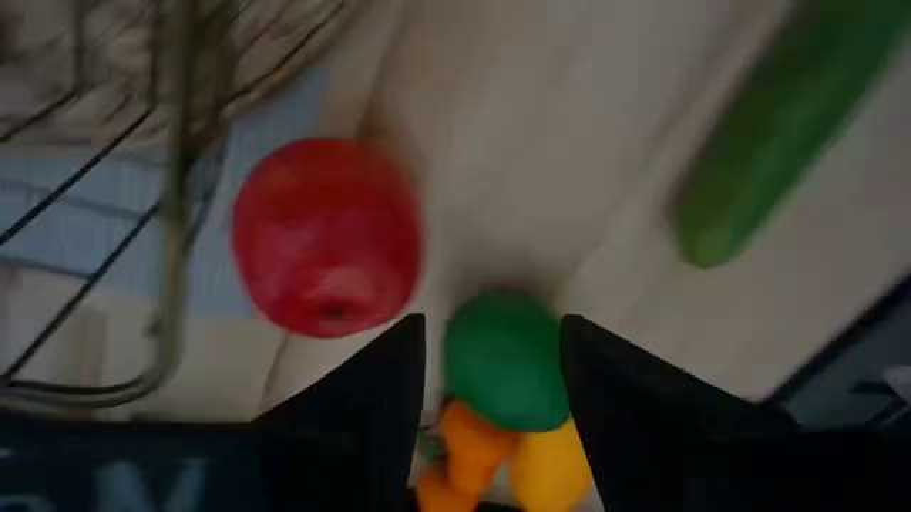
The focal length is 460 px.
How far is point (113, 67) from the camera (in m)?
0.180
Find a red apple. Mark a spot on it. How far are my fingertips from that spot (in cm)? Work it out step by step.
Where the fingertips would meet: at (501, 340), depth: about 11.0 cm
Red apple: at (328, 233), depth: about 16.3 cm
Forward = object depth - fingertip depth = 16.3 - 11.0 = 5.3 cm
Right of the fingertips: about -5.6 cm
Down from the fingertips: about -2.8 cm
Distance = sqrt(forward^2 + right^2 + down^2) = sqrt(5.3^2 + (-5.6)^2 + (-2.8)^2) = 8.2 cm
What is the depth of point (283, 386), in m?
0.296
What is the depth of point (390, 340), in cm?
9.0
